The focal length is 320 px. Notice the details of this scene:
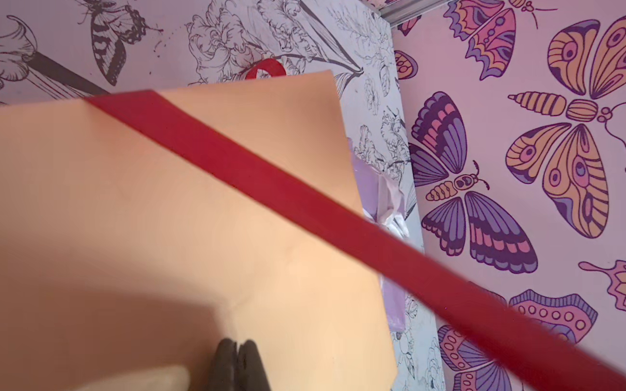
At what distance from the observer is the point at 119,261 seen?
70mm

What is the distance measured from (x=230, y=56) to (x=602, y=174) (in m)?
0.575

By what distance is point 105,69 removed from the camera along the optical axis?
0.191 metres

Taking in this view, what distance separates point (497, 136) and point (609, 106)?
131mm

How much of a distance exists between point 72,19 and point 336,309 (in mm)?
222

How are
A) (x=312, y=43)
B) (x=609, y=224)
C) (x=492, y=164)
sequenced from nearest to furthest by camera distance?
(x=312, y=43) < (x=609, y=224) < (x=492, y=164)

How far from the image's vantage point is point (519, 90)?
2.044 feet

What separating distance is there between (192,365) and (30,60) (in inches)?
7.43

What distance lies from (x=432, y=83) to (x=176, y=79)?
571mm

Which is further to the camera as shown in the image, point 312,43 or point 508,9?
point 508,9

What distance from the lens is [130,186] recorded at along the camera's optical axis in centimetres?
7.4

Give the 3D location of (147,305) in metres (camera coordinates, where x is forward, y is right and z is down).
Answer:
(0.074, -0.041, 0.025)

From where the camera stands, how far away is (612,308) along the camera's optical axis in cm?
59.3

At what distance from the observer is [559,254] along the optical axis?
0.617 m

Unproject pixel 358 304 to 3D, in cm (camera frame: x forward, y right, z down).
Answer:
(14.6, 1.7, 4.2)

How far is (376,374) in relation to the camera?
154mm

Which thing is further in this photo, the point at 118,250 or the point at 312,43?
the point at 312,43

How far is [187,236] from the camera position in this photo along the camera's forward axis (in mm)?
85

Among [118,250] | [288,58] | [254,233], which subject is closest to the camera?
[118,250]

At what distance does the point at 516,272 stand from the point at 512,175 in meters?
0.155

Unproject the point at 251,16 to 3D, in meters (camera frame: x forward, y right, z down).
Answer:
(0.323, -0.065, -0.175)

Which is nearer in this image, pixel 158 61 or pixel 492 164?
pixel 158 61

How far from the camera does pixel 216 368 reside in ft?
0.260
